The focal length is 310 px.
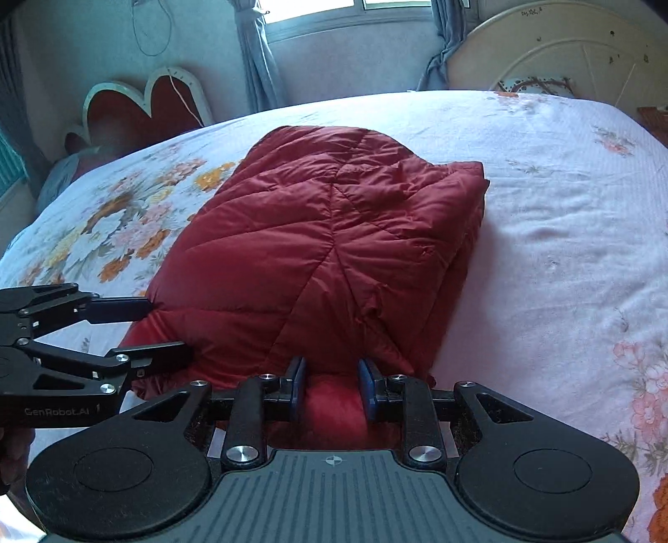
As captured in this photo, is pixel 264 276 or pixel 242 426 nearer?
pixel 242 426

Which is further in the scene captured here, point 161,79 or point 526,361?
point 161,79

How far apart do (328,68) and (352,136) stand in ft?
4.505

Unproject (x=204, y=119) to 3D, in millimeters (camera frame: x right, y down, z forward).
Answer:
(-754, -987, 1494)

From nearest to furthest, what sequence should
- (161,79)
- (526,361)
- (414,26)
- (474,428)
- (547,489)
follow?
1. (547,489)
2. (474,428)
3. (526,361)
4. (414,26)
5. (161,79)

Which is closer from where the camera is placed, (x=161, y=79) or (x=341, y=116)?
(x=341, y=116)

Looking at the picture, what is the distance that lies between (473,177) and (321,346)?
5.54 inches

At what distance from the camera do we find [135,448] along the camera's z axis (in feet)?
0.167

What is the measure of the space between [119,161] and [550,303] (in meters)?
1.149

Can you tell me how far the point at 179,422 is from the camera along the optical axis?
64 mm

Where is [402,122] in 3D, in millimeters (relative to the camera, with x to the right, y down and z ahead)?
(113, -288, 471)

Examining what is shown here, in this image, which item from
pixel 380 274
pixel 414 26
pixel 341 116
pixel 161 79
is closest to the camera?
pixel 380 274

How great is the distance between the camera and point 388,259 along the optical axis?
0.150m

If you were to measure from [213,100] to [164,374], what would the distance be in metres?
1.791

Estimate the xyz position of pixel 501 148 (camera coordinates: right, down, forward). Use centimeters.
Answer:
(23.9, -20.8, 37.4)

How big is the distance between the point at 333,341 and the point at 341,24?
5.187 ft

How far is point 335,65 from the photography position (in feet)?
4.046

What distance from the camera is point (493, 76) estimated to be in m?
1.048

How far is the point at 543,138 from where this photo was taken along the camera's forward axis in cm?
38.0

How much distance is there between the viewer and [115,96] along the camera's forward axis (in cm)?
133.0

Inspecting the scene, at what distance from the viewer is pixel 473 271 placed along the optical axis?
24.4 centimetres

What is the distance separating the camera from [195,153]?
0.584 m

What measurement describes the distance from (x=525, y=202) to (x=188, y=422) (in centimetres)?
36.0
